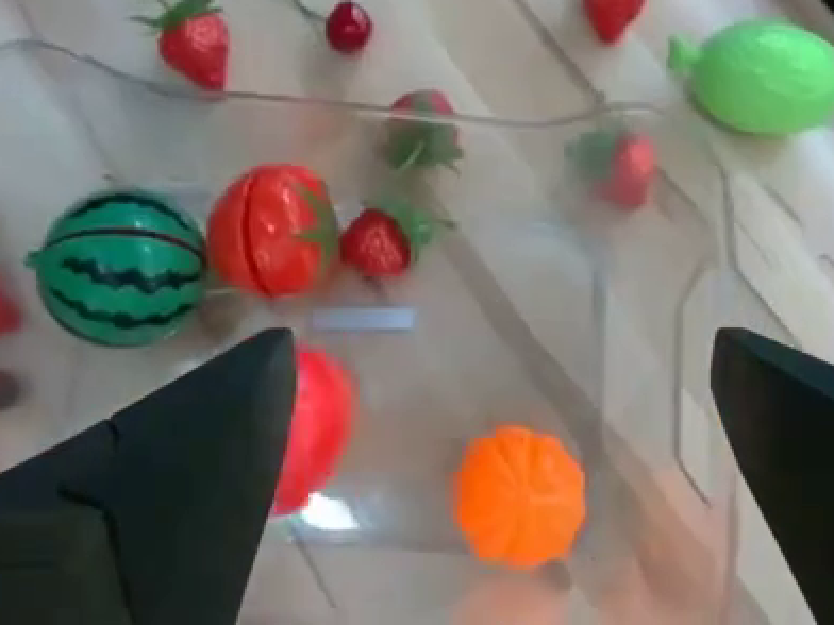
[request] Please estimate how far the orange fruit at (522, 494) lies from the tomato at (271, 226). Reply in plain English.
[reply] Between the orange fruit and the tomato, the distance is 13.7 cm.
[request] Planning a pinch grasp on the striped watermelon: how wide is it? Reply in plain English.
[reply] The width across the striped watermelon works out to 5.8 cm.
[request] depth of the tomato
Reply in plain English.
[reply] From where the picture was taken, the tomato is about 26.3 cm away.
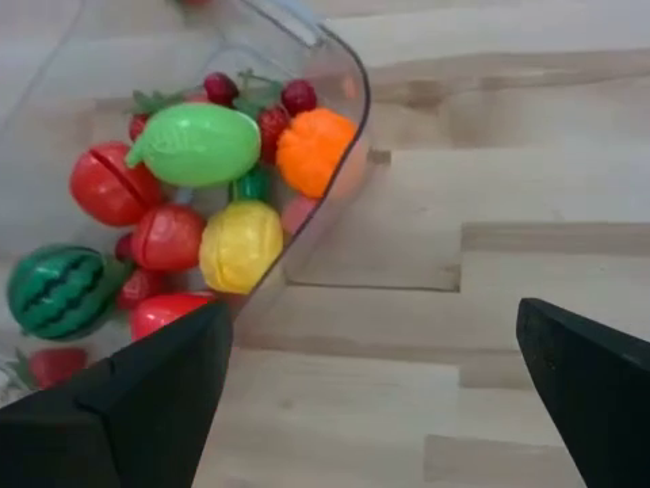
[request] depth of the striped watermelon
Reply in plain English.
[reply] From where the picture was taken, the striped watermelon is about 26.0 cm away.
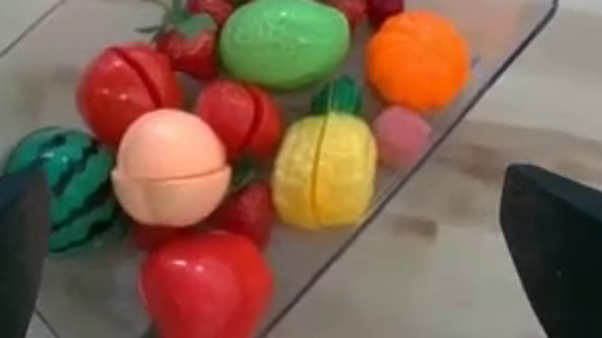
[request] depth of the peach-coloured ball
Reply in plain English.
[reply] From where the picture was taken, the peach-coloured ball is about 29.2 cm away.
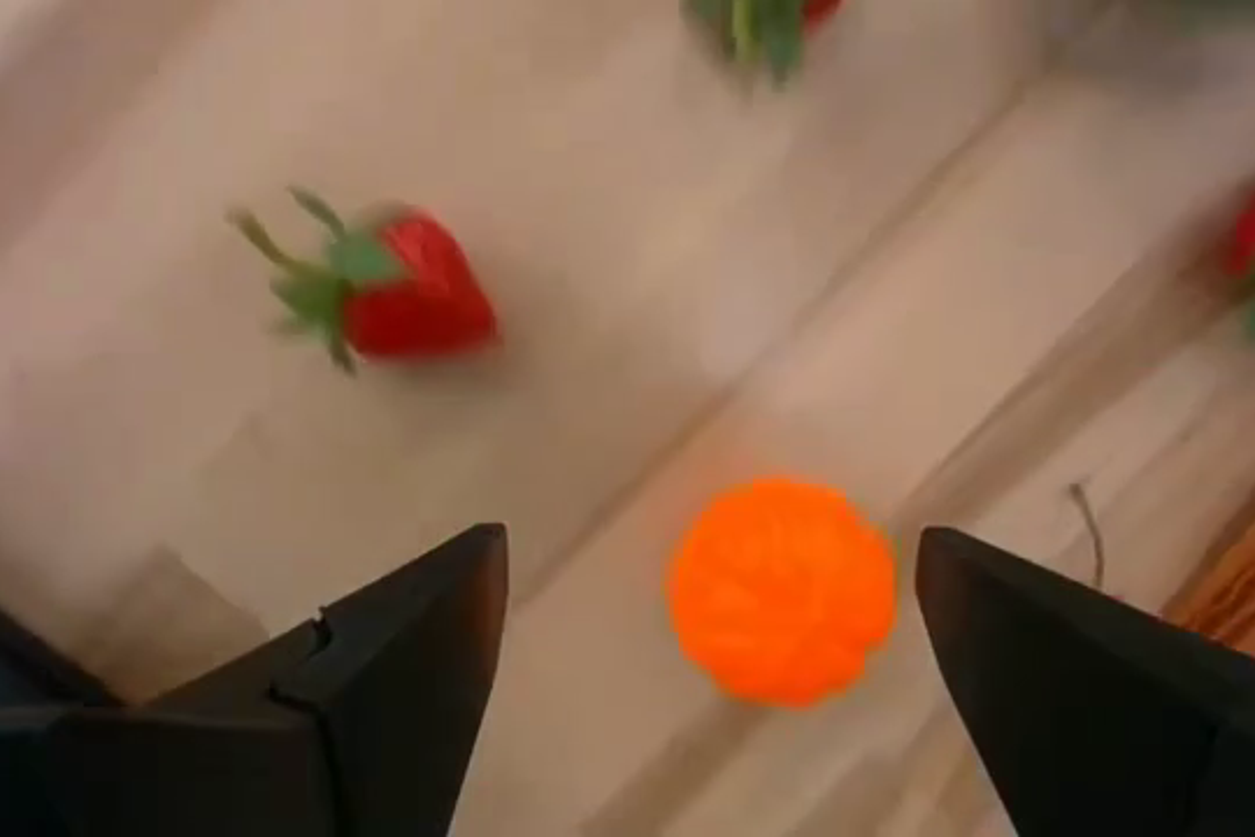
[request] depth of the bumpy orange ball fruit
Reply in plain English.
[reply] From where the picture was taken, the bumpy orange ball fruit is about 15.9 cm away.
